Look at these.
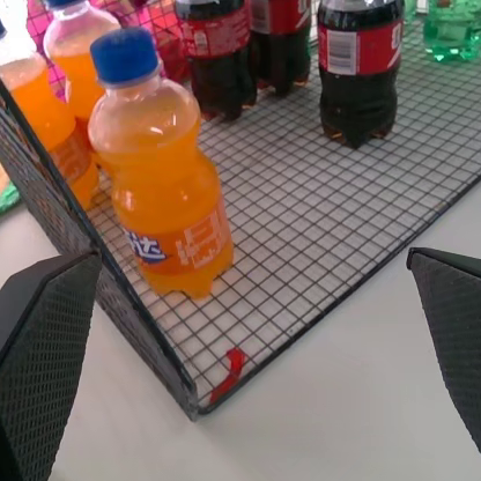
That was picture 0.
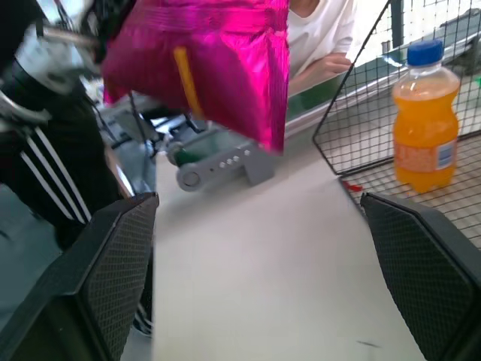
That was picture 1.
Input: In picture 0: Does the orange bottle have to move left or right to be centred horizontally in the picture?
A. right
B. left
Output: A.
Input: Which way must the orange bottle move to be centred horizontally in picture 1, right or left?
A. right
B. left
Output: B.
